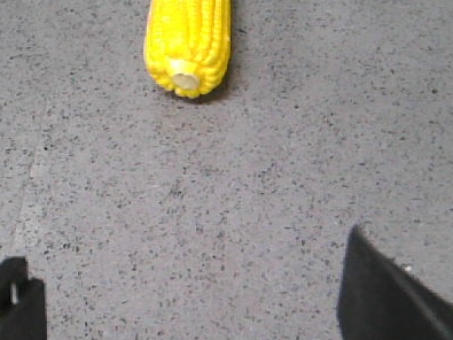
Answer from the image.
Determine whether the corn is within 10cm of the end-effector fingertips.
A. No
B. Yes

A

